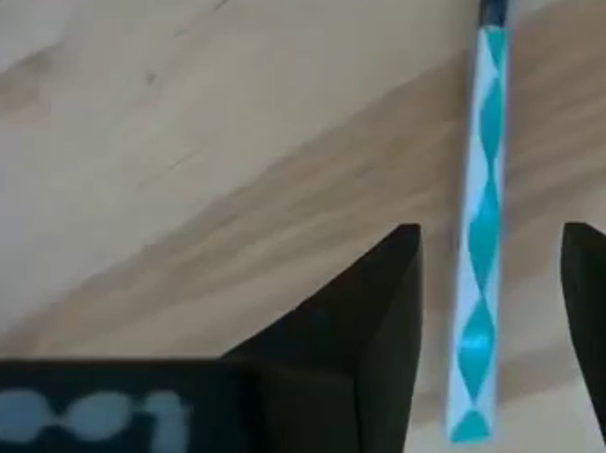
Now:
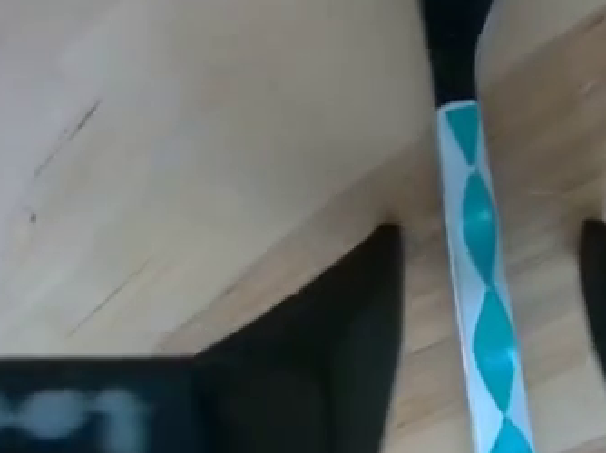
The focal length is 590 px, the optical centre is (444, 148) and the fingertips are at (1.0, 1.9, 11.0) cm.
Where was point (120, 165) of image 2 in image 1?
[233, 45]
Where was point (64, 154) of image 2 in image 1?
[197, 28]
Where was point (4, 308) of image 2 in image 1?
[96, 154]
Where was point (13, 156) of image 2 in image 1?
[155, 26]
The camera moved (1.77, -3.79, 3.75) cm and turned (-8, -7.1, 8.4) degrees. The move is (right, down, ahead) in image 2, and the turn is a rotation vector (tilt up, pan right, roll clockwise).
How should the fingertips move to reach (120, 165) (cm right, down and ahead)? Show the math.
Same point in image 1: (233, 45)
Lens distortion: small
Corrected for the turn = (233, 45) rotated by (8, 7.1, -8.4) degrees = (289, -10)
Disparity in y = -10 - 165 = -175 px
Pixels from centre = -10 - 148 = -158 px
Depth = (focal length * move down - pixels from centre * move ahead) / disparity = (590 * (-3.79) - (-158) * 3.75) / (-175) = (-2236.1 - (-592.5)) / (-175) = -1643.6 / (-175) = 9.4 cm
Right of the camera = (x - centre x) * depth / focal length = (120 - 444) * 9.4 / 590 = -5.2 cm
Down from the camera = (y - centre y) * depth / focal length = (165 - 148) * 9.4 / 590 = 0.3 cm
From the fingertips = (right, down, depth) - fingertips = (-5.2, 0.3, 9.4) - (1.0, 1.9, 11.0) = (-6.2, -1.6, -1.6) cm
Would the fingertips close on that exact spot? no
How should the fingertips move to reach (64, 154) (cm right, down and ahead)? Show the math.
Same point in image 1: (197, 28)
Lens distortion: small
Corrected for the turn = (197, 28) rotated by (8, 7.1, -8.4) degrees = (252, -21)
Disparity in x = 252 - 64 = 188 px
Pixels from centre = 252 - 444 = -192 px
Depth = (focal length * move right - pixels from centre * move ahead) / disparity = (590 * 1.77 - (-192) * 3.75) / 188 = (1044.3 - (-720)) / 188 = 1764.3 / 188 = 9.4 cm
Right of the camera = (x - centre x) * depth / focal length = (64 - 444) * 9.4 / 590 = -6.1 cm
Down from the camera = (y - centre y) * depth / focal length = (154 - 148) * 9.4 / 590 = 0.1 cm
From the fingertips = (right, down, depth) - fingertips = (-6.1, 0.1, 9.4) - (1.0, 1.9, 11.0) = (-7.1, -1.8, -1.6) cm
Would the fingertips close on that exact spot? no
